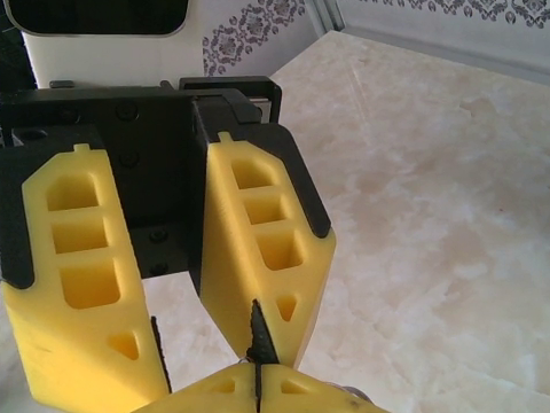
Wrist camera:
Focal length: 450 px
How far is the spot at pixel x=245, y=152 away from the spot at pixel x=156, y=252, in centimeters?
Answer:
It comes to 5.6 centimeters.
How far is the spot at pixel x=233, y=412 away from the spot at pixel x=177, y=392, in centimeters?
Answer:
It comes to 1.2 centimeters.
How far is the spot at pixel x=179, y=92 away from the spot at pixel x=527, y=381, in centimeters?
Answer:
It comes to 30.5 centimeters.
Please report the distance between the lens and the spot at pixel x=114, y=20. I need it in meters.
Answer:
Its depth is about 0.128 meters.
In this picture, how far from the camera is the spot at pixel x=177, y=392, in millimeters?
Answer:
It's 76 millimeters away.
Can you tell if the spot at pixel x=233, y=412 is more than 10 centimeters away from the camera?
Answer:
No.
